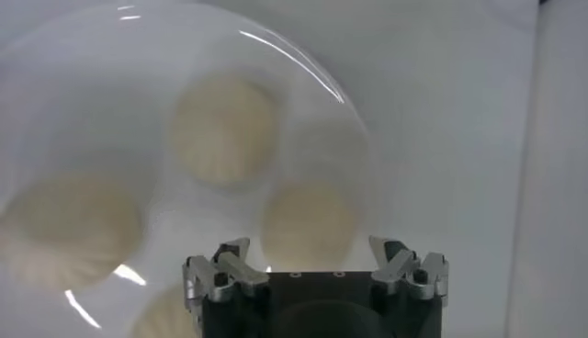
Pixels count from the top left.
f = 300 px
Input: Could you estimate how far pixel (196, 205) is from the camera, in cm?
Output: 23.7
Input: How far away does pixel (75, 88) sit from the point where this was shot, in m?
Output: 0.211
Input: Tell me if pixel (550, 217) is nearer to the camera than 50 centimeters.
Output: yes
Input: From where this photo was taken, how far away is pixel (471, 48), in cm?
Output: 30.8
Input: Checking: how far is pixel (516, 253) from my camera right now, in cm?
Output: 33.2
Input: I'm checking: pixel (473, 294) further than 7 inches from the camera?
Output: yes
